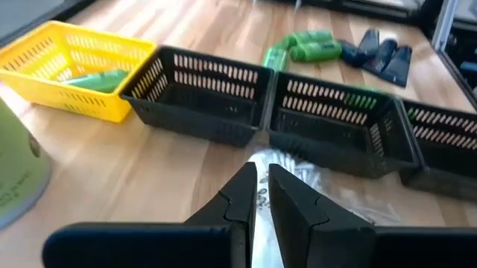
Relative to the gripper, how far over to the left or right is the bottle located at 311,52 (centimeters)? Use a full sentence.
Lining my fingers up with the bottle located at 311,52 takes a sideways move of 10.7 cm right.
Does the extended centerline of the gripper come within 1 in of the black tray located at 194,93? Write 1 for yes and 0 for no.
0
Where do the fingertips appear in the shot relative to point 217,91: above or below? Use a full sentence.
In the shot, the fingertips are below point 217,91.
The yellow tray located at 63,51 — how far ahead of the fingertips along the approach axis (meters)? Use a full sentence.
Measured along the approach axis, the fingertips are short of the yellow tray located at 63,51 by 0.251 m.
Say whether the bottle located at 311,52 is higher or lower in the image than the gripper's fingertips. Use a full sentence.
In the image, the bottle located at 311,52 appears higher than the gripper's fingertips.
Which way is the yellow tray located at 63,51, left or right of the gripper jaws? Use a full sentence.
To center on the yellow tray located at 63,51, the arm must translate left.
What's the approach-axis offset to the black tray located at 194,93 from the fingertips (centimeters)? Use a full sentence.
The forward distance from the fingertips along the gripper's pointing direction to the black tray located at 194,93 is 23.5 cm.
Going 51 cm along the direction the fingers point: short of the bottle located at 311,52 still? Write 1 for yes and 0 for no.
0
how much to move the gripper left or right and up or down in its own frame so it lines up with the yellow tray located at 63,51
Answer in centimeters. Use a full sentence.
The sideways and vertical offset from the gripper's axis to the yellow tray located at 63,51 is 25.4 cm left and 5.2 cm up.
